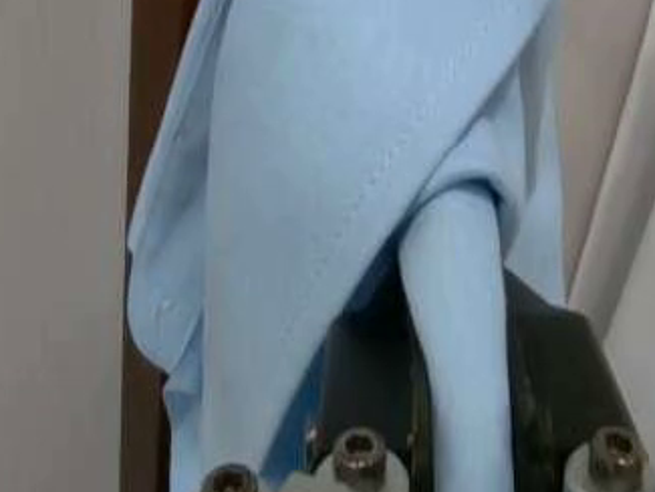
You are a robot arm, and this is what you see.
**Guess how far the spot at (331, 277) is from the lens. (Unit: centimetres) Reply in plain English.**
The range from the camera to the spot at (331, 277) is 12.0 centimetres.

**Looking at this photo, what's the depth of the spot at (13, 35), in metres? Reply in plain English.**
The spot at (13, 35) sits 0.288 metres from the camera.

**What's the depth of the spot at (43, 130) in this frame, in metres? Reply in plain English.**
The depth of the spot at (43, 130) is 0.307 metres.

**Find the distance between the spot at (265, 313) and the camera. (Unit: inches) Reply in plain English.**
From the viewpoint of this photo, the spot at (265, 313) is 5.2 inches away.

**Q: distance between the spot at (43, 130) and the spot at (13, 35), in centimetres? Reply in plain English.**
A string stretched from the spot at (43, 130) to the spot at (13, 35) would measure 3.3 centimetres.

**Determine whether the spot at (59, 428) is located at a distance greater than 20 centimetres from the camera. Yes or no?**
yes

